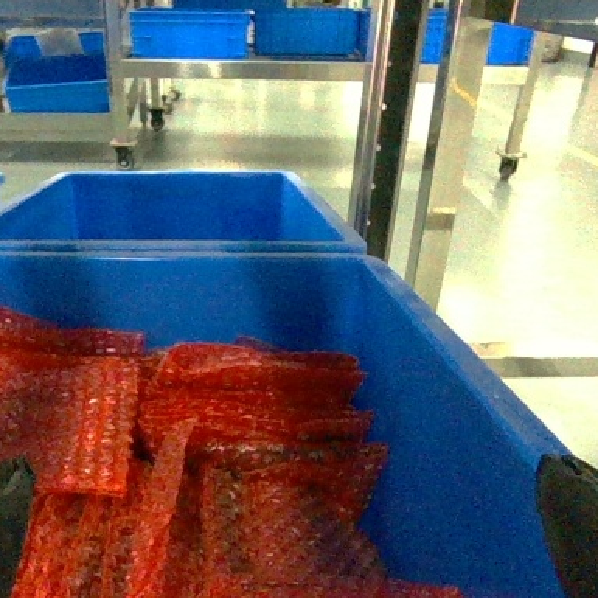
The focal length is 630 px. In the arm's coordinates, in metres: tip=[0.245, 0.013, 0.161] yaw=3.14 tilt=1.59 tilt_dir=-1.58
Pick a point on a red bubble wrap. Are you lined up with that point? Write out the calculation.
Red bubble wrap: at (229, 547)
Where the gripper would land, going straight down: below the image
Offset right in the image ≈ -0.006 m
Offset up in the image ≈ 0.146 m
Image right, in the arm's axes = (cos(yaw), sin(yaw)) = (cos(3.14), sin(3.14)) = (-1.000, 0.002)
Image up, in the arm's axes = (-sin(yaw), cos(yaw)) = (-0.002, -1.000)
Move = offset right × image right + offset up × image up = -0.006 × (-1.000, 0.002) + 0.146 × (-0.002, -1.000) = (0.006, -0.146) m
Goal = tip + move = (0.245, 0.013) + (0.006, -0.146) = (0.251, -0.133) m
Distance to move = √(0.006² + (-0.146)²) = 0.146 m
Lined up (within 0.02 m)? 0.146 ≥ 0.02, so no
